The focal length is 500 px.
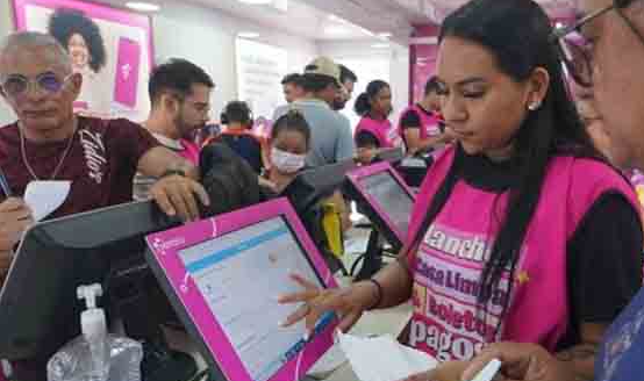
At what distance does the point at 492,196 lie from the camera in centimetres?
96

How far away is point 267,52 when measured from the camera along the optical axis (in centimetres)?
650

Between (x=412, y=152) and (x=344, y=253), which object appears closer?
(x=344, y=253)

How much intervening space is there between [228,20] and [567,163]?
5.13m

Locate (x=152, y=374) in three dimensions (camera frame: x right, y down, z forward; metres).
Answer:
(-0.35, 0.38, 1.01)

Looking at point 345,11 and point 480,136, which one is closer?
point 480,136

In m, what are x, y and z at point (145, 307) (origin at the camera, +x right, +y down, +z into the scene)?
(-0.33, 0.22, 0.92)

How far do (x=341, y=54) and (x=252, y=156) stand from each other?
5942 millimetres

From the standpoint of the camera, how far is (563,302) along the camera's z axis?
2.77ft

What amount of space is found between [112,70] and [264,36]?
3082mm

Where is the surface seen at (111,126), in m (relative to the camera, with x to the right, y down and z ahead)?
(-0.68, -0.21, 1.52)

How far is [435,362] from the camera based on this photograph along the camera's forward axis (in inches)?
32.0

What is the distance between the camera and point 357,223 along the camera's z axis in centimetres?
264

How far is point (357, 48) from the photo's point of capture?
874 cm

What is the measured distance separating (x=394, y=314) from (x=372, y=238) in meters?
0.35

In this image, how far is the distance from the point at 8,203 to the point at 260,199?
0.52m

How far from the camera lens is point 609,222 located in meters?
0.81

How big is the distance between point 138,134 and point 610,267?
4.25ft

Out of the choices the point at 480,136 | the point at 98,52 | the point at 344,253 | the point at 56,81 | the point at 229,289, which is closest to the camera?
the point at 229,289

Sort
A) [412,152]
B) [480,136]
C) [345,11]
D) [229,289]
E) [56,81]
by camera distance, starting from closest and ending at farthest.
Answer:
[229,289], [480,136], [56,81], [412,152], [345,11]

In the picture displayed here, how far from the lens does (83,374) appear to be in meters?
0.82

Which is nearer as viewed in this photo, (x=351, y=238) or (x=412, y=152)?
(x=351, y=238)

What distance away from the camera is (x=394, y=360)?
784 millimetres
